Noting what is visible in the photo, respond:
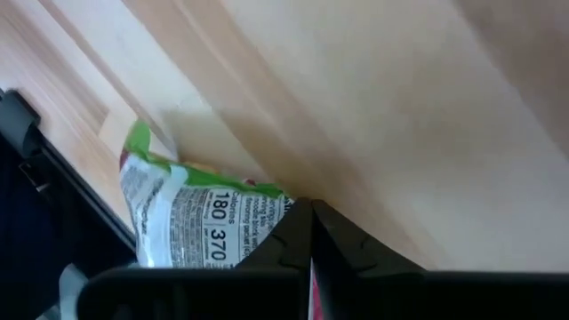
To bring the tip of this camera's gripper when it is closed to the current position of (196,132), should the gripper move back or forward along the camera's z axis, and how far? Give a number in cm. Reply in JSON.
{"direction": "forward", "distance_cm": 2.7}

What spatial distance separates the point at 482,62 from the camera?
0.252 ft

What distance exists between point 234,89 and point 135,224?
7.3 centimetres

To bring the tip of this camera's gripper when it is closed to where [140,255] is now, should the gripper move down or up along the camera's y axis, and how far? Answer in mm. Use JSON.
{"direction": "down", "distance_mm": 22}

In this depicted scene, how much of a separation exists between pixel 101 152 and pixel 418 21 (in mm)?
188

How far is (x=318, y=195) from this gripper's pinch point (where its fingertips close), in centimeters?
1.2

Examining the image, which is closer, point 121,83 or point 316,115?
point 316,115

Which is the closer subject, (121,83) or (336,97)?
(336,97)

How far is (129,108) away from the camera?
0.496 ft

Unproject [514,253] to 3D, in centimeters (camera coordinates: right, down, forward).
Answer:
(7.6, 3.1, 9.5)

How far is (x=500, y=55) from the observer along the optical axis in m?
0.074

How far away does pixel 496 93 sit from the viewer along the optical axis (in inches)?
3.08

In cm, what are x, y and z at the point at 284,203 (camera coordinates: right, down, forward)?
(0.0, 1.6, 11.1)

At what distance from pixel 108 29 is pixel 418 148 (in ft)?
0.469

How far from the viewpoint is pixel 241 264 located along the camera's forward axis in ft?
0.198

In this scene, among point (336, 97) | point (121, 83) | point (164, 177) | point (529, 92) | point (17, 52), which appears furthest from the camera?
point (17, 52)

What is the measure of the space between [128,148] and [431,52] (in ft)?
0.417

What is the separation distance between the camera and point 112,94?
152mm

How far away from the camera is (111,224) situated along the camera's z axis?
8.63 inches

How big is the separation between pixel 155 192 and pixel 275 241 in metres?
0.071

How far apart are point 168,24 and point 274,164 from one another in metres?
0.071

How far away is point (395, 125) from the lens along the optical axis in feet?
0.309

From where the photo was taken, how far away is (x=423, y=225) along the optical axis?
0.105 m

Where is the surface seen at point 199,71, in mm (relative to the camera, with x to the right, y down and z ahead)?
(-35, -37, 120)

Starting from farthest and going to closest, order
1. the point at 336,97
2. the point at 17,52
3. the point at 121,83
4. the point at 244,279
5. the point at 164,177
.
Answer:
1. the point at 17,52
2. the point at 121,83
3. the point at 164,177
4. the point at 336,97
5. the point at 244,279

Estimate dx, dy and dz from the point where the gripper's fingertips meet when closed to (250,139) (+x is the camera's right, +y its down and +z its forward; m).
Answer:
(-0.025, -0.028, 0.014)

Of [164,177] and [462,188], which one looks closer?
[462,188]
